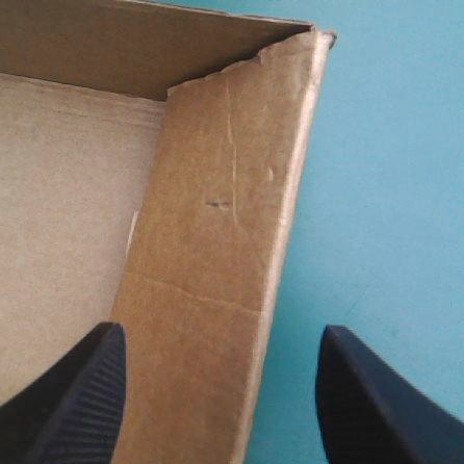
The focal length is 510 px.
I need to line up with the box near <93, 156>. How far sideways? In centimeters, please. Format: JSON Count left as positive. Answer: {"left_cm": 6.5}
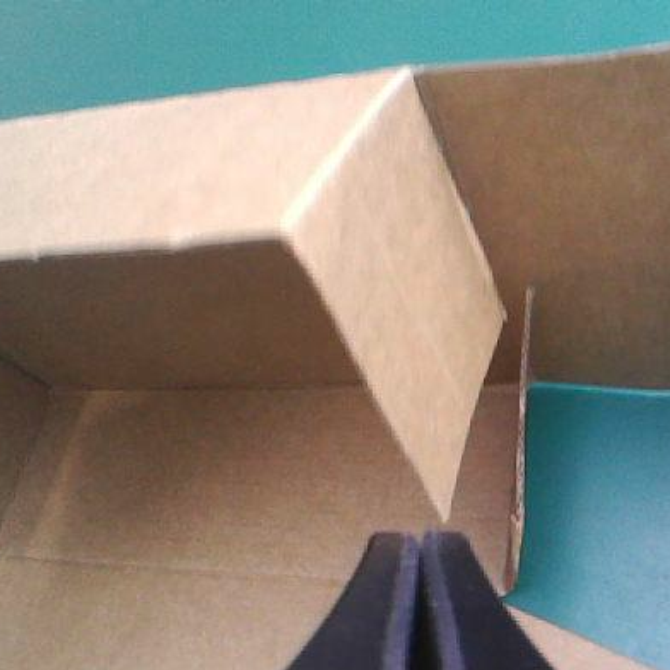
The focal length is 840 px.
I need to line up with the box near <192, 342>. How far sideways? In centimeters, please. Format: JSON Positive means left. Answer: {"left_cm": 10.5}
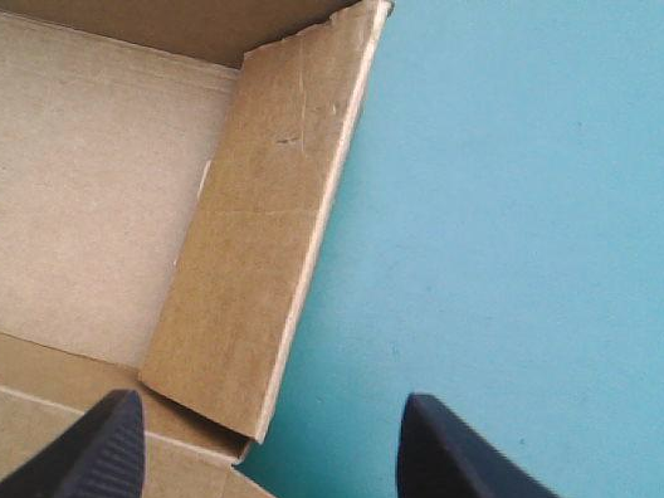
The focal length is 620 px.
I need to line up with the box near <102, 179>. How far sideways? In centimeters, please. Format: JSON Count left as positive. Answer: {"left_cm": 9.2}
